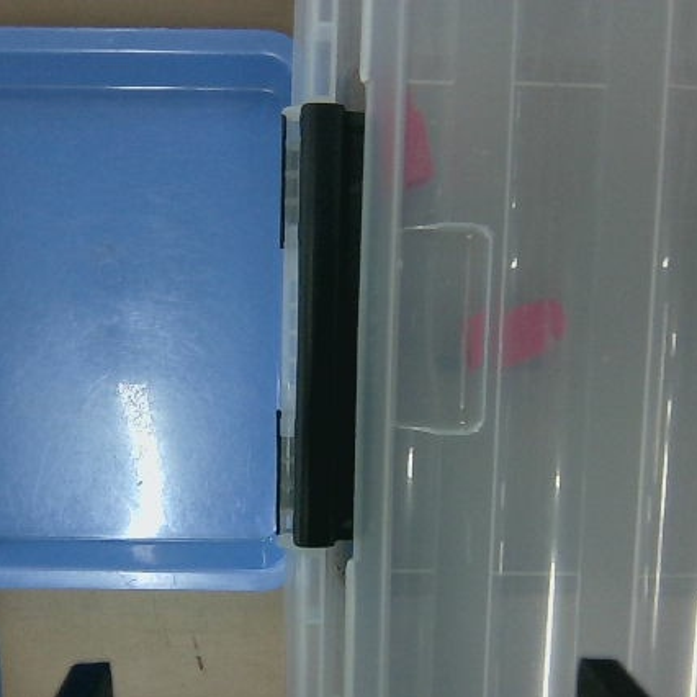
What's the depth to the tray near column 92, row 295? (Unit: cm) Around 48 cm.
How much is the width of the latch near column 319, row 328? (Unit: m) Around 0.03 m.
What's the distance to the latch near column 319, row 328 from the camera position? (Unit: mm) Around 307 mm.
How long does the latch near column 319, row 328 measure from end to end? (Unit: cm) Around 18 cm.
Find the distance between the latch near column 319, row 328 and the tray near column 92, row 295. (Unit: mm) Around 222 mm.
